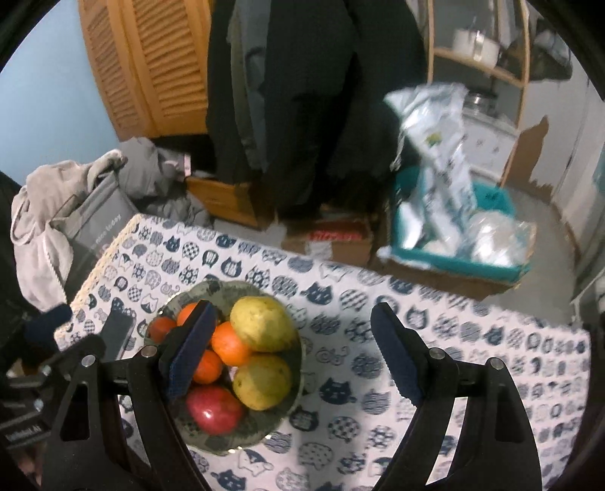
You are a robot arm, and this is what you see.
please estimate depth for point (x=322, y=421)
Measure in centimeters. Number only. 21.6
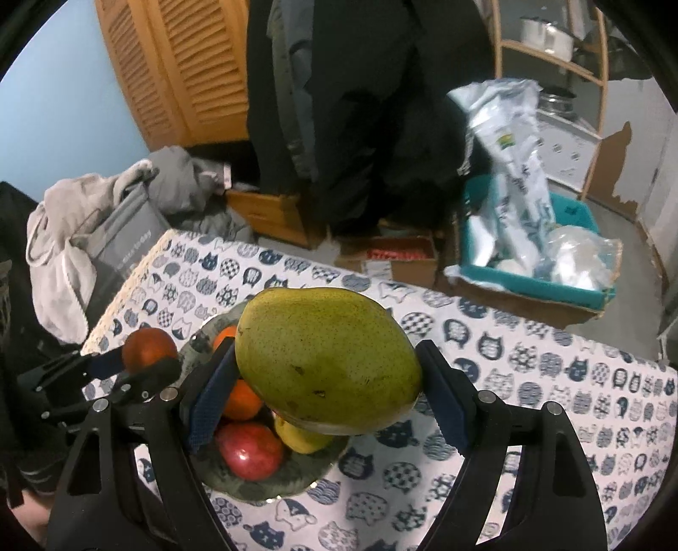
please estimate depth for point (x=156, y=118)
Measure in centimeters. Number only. 69.9
